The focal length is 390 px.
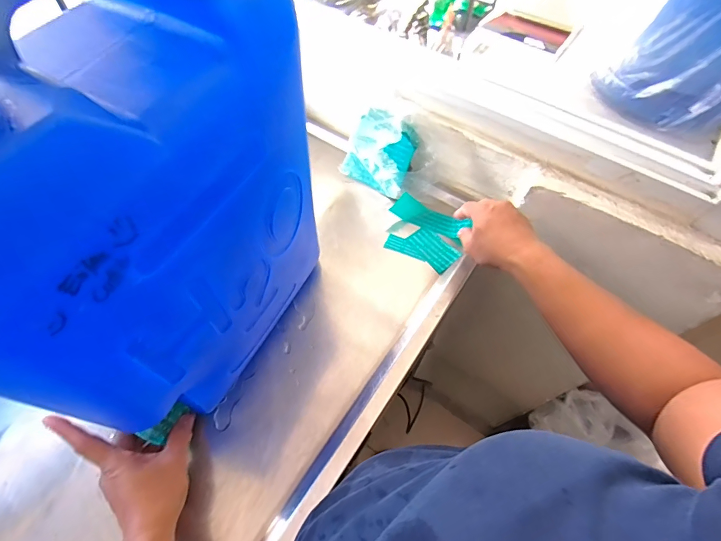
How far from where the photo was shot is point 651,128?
0.694 meters

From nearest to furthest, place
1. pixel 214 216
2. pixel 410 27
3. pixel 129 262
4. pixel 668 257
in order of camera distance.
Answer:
pixel 129 262, pixel 214 216, pixel 668 257, pixel 410 27

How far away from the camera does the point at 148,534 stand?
345mm

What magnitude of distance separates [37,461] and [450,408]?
3.893 ft

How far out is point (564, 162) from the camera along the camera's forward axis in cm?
52.6

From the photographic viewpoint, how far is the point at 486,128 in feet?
1.831

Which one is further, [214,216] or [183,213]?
[214,216]

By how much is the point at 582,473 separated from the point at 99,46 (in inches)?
15.30

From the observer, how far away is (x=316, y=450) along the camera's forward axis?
450 millimetres

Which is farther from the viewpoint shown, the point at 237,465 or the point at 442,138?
the point at 442,138

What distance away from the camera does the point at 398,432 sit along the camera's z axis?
4.216ft

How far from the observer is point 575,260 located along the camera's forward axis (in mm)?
595

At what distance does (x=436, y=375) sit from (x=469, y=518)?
3.599ft

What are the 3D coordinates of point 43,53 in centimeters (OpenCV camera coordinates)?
(-20.3, -13.9, 24.7)

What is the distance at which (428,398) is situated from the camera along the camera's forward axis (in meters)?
1.376

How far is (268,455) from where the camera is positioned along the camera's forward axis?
0.454 meters

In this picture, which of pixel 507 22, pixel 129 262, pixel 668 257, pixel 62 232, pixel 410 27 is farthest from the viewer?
pixel 410 27

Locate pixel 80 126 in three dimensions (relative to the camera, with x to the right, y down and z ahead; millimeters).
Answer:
(-137, -70, 188)

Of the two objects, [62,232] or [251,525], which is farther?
[251,525]

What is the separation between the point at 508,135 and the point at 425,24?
1.864 metres

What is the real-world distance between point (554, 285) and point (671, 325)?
11.72 inches

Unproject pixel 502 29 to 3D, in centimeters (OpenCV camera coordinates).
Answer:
(46.7, -79.2, 126.5)

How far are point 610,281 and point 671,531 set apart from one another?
492 millimetres
